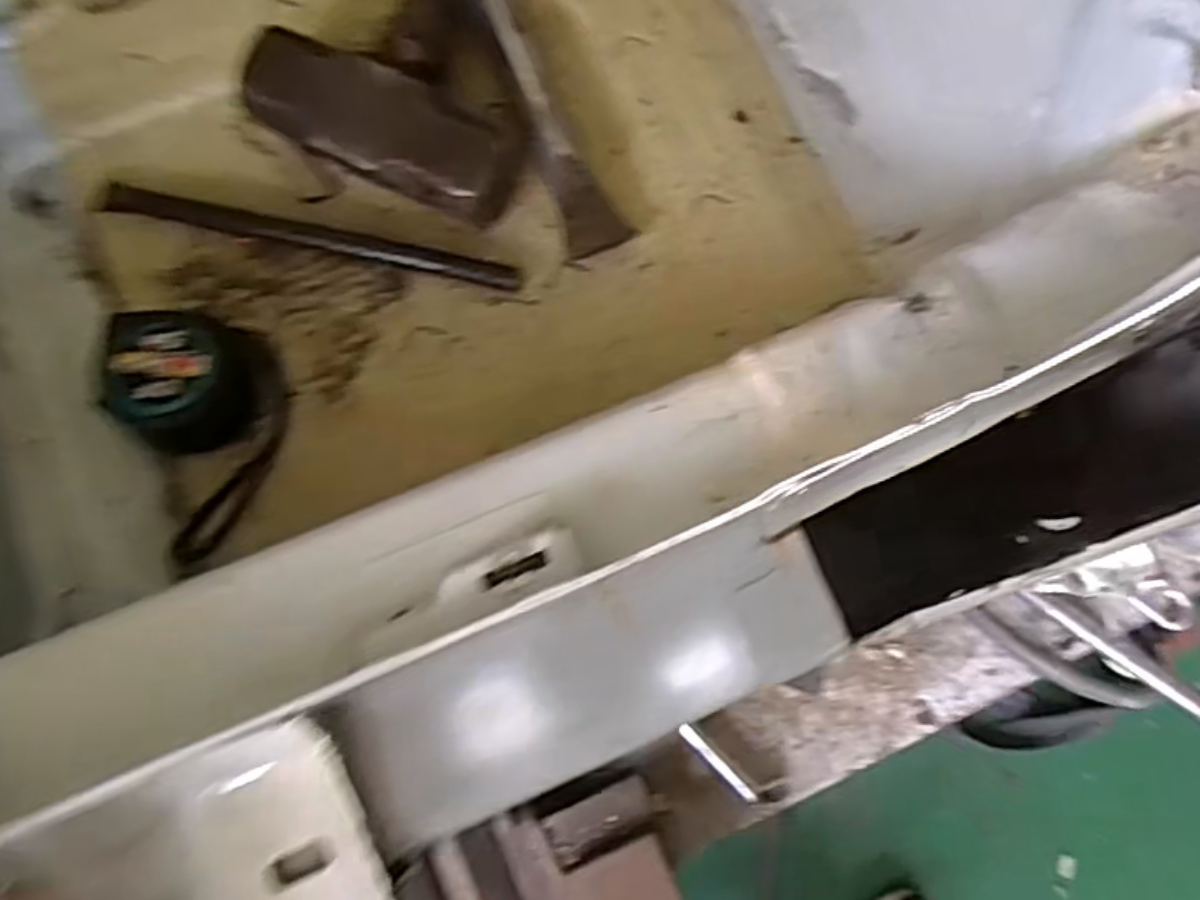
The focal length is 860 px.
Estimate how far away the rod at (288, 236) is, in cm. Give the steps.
Opposite edges: (102, 194), (522, 278)
Real span ≈ 22.4 cm
Span in pixels = √((522 - 102)² + (278 - 194)²) = 428 px
Distance = focal length × real span / span in pixels = 860 × 22.4 / 428 = 45.0 cm
